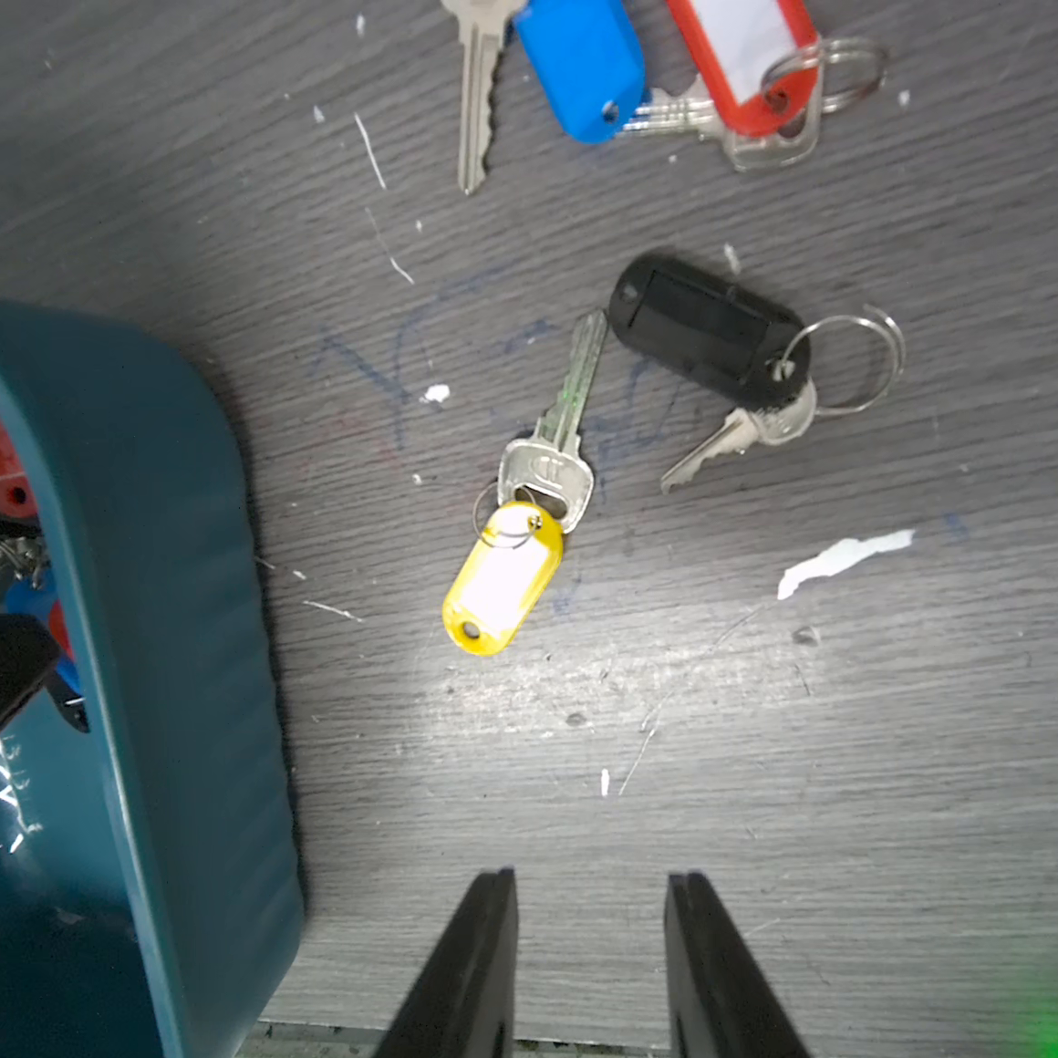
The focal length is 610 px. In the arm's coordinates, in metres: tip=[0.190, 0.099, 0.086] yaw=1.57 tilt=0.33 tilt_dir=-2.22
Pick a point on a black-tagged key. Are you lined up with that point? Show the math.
Black-tagged key: pixel (716, 332)
Going straight down, the gripper lands at: (688, 668)
Error right in the picture ≈ 0.004 m
Error up in the picture ≈ 0.081 m
Picture right, in the arm's axes = (cos(yaw), sin(yaw)) = (cos(1.57), sin(1.57)) = (0.001, 1.000)
Picture up, in the arm's axes = (-sin(yaw), cos(yaw)) = (-1.000, 0.001)
Move = error right × picture right + error up × picture up = 0.004 × (0.001, 1.000) + 0.081 × (-1.000, 0.001) = (-0.081, 0.004) m
Target = tip + move = (0.190, 0.099) + (-0.081, 0.004) = (0.109, 0.103) m
Distance to move = √((-0.081)² + 0.004²) = 0.081 m
Lined up (within 0.02 m)? 0.081 ≥ 0.02, so no
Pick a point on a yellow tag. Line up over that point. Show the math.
Yellow tag: pixel (515, 556)
Going straight down, the gripper lands at: (688, 668)
Error right in the picture ≈ -0.047 m
Error up in the picture ≈ 0.028 m
Picture right, in the arm's axes = (cos(yaw), sin(yaw)) = (cos(1.57), sin(1.57)) = (0.001, 1.000)
Picture up, in the arm's axes = (-sin(yaw), cos(yaw)) = (-1.000, 0.001)
Move = error right × picture right + error up × picture up = -0.047 × (0.001, 1.000) + 0.028 × (-1.000, 0.001) = (-0.028, -0.047) m
Target = tip + move = (0.190, 0.099) + (-0.028, -0.047) = (0.162, 0.052) m
Distance to move = √((-0.028)² + (-0.047)²) = 0.055 m
Lined up already (within 0.02 m)? 0.055 ≥ 0.02, so no
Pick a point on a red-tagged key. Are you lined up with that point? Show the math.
Red-tagged key: pixel (740, 36)
Going straight down, the gripper lands at: (688, 668)
Error right in the picture ≈ 0.007 m
Error up in the picture ≈ 0.135 m
Picture right, in the arm's axes = (cos(yaw), sin(yaw)) = (cos(1.57), sin(1.57)) = (0.001, 1.000)
Picture up, in the arm's axes = (-sin(yaw), cos(yaw)) = (-1.000, 0.001)
Move = error right × picture right + error up × picture up = 0.007 × (0.001, 1.000) + 0.135 × (-1.000, 0.001) = (-0.135, 0.007) m
Target = tip + move = (0.190, 0.099) + (-0.135, 0.007) = (0.055, 0.106) m
Distance to move = √((-0.135)² + 0.007²) = 0.135 m
Lined up (within 0.02 m)? 0.135 ≥ 0.02, so no
